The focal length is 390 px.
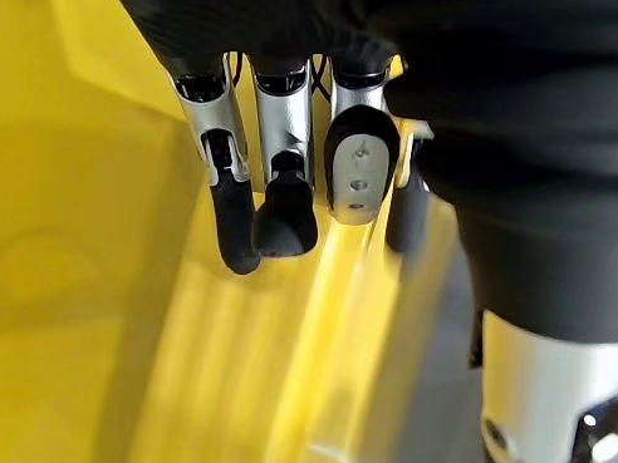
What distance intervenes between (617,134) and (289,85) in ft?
0.329

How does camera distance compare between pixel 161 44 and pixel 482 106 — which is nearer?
pixel 482 106

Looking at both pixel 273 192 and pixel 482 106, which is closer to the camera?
pixel 482 106

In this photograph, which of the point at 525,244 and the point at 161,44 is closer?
the point at 525,244

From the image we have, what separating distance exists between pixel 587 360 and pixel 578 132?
1.45 inches

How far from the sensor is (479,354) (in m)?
0.078

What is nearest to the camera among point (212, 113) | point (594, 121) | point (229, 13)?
point (594, 121)

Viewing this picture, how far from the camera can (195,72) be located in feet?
0.381

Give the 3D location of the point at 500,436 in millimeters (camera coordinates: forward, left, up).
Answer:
(74, -37, -39)

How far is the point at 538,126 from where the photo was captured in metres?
0.049

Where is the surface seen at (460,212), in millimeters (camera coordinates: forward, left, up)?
(64, -25, 3)

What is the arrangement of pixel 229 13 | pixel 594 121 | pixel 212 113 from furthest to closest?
pixel 212 113 > pixel 229 13 > pixel 594 121

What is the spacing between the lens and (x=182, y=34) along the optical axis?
91mm

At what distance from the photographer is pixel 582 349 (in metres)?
0.060

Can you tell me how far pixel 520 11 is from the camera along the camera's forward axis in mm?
46

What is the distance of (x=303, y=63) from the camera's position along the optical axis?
0.412 ft

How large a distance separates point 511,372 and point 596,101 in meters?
0.046

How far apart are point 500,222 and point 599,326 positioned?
0.022 metres

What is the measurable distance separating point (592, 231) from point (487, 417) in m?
0.045

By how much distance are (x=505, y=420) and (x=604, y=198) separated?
0.046 m

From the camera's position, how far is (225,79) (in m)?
0.126

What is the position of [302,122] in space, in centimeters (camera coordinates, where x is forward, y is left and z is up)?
(13.4, 0.2, 3.7)

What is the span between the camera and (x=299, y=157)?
13.9 cm
